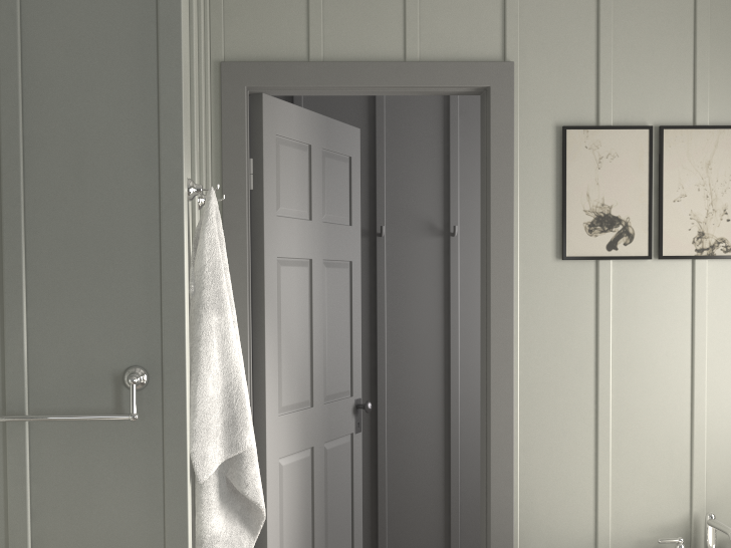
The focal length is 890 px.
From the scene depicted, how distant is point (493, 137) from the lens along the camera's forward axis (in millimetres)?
3115

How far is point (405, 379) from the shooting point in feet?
14.5

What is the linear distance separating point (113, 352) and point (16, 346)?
0.22m

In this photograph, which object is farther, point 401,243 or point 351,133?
point 401,243

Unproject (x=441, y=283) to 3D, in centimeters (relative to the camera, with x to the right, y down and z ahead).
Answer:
(37, 5, 444)

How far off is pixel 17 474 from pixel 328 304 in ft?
5.74

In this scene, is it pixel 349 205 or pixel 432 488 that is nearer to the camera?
pixel 349 205

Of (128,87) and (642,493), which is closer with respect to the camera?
(128,87)

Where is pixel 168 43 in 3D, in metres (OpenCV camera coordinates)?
(-0.45, -0.52, 2.01)

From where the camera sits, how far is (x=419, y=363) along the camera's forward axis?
14.5 feet

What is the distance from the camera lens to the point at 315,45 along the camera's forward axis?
3.08 meters

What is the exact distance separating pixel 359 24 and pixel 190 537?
73.3 inches

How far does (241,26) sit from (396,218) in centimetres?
159

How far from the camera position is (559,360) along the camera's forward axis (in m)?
3.15

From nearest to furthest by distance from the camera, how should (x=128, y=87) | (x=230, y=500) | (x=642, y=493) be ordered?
(x=128, y=87) → (x=230, y=500) → (x=642, y=493)

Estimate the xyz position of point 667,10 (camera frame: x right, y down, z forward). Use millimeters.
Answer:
(1038, -907, 3206)

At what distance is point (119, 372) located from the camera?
1997 millimetres

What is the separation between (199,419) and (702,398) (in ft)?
6.37

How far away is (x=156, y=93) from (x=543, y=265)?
162 centimetres

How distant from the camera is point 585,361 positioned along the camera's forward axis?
10.4 ft

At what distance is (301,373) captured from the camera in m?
3.33

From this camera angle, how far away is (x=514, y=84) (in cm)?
314

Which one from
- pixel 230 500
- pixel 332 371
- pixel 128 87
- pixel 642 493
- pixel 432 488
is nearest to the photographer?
pixel 128 87
